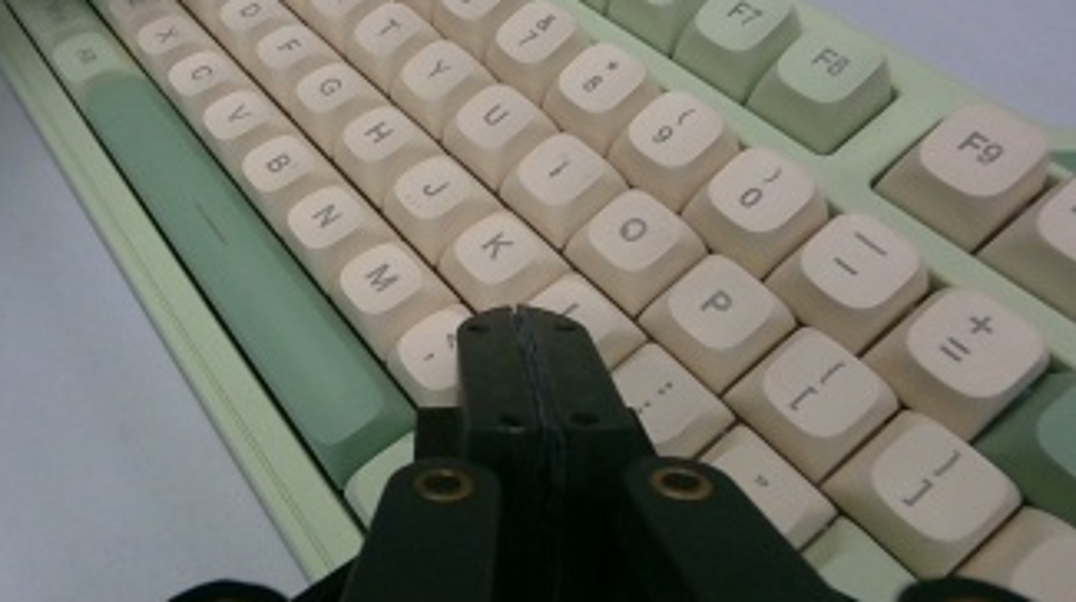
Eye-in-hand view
Operator: To pick up the space bar @ (339, 395), how wide is it across? Tell me briefly.
Robot: Something like 1.7 cm.
Operator: Estimate how far from the lens the keyboard @ (398, 127) is. Tell me briefly.
Robot: About 14.5 cm.
Operator: From the keyboard @ (398, 127), how far is the Enter key @ (1071, 444)? Tell me briefly.
Robot: The distance is about 11.9 cm.
